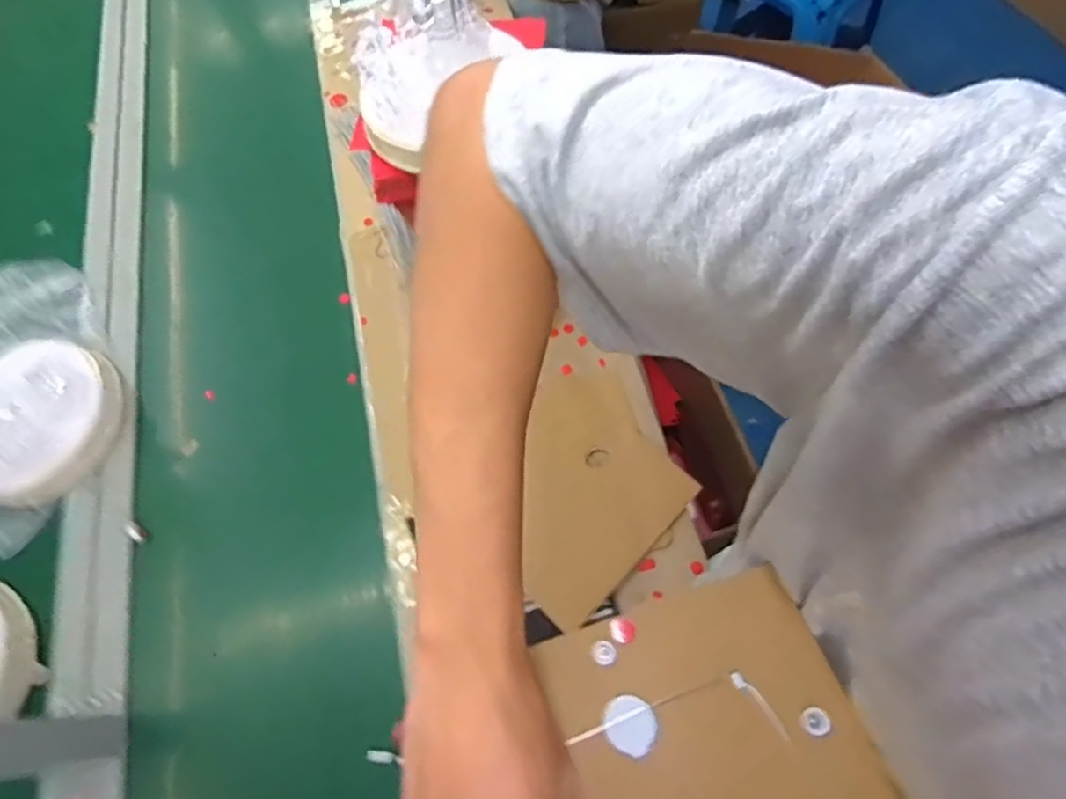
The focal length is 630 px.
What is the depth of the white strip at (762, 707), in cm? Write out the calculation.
Edges: (731, 673), (790, 737)
Actual span ≈ 4.5 cm
Span in the image = sqrt((790 - 731)^2 + (737 - 673)^2) = 87 px
Depth = focal length * actual span / span in the image = 630 * 4.5 / 87 = 32.6 cm
